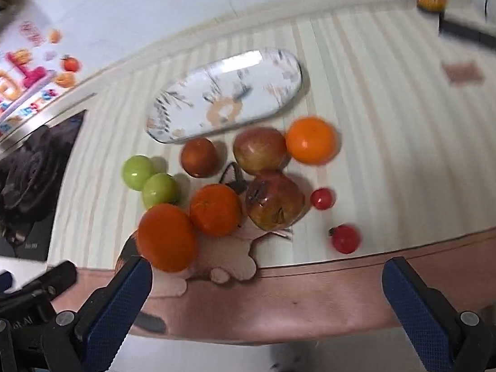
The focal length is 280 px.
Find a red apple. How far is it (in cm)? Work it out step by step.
Location: (260, 150)
Opposite edges: (233, 155), (286, 145)
Size in the image = √((286 − 233)² + (155 − 145)²) = 54 px
Real size ≈ 6.6 cm
Depth = focal length × real size ÷ size in the image = 280 × 6.6 ÷ 54 = 34.2 cm
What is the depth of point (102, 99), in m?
0.61
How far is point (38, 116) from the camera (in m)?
0.68
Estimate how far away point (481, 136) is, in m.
0.31
